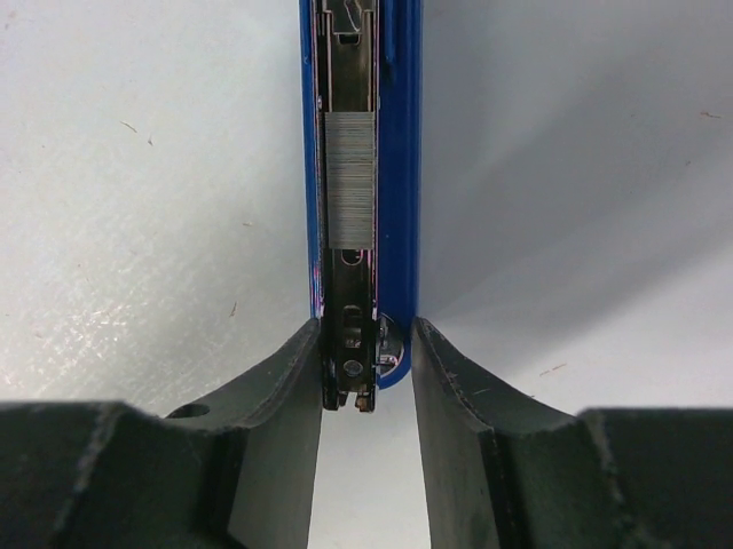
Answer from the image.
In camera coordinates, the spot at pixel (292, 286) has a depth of 15.9 cm.
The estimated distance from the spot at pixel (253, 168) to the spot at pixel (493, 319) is 9.5 cm.
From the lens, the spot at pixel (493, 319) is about 15.5 cm away.
